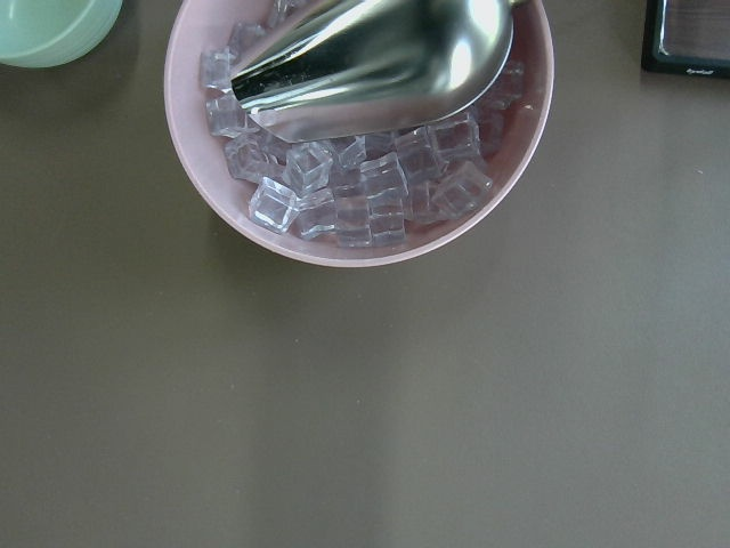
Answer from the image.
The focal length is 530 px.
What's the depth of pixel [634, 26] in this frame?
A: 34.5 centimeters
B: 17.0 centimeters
A: 34.5 centimeters
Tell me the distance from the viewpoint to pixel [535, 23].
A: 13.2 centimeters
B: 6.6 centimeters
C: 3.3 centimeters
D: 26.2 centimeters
D: 26.2 centimeters
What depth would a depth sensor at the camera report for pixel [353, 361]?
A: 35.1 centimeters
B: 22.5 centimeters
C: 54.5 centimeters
A: 35.1 centimeters
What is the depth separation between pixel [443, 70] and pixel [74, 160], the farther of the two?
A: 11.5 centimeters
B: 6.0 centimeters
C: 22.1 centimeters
A: 11.5 centimeters
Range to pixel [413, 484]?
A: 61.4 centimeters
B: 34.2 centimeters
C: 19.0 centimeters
B: 34.2 centimeters
